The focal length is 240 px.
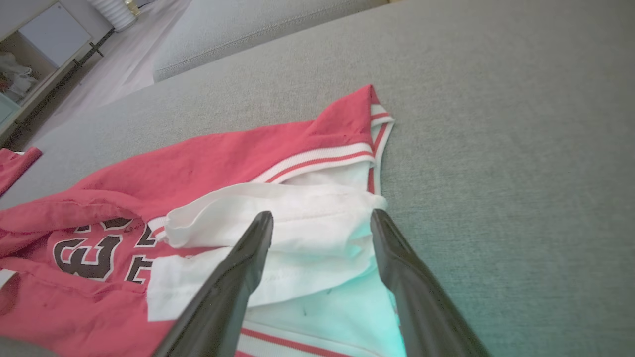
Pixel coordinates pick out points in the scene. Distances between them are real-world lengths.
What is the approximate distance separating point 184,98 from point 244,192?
8.90 inches

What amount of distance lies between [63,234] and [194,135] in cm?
15.1

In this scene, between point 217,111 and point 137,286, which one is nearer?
point 137,286

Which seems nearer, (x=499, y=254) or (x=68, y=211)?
(x=499, y=254)

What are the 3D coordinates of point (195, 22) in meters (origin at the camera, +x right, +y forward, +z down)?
(-0.286, 0.557, -0.413)

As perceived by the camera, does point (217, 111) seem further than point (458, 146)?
Yes

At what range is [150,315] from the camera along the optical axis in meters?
0.13

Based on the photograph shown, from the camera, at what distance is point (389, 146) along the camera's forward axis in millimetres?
172

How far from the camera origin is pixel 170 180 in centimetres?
19.0

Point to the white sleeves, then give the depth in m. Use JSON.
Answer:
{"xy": [307, 222], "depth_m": 0.132}

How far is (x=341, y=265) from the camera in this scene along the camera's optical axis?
12.2 cm

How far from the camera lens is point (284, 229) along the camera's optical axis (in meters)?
0.13

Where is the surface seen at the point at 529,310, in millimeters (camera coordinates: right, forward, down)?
(99, 110, 53)

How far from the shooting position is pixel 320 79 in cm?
23.3

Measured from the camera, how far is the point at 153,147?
258mm

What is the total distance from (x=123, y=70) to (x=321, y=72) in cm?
226.2

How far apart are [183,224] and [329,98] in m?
0.15

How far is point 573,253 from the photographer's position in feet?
0.38
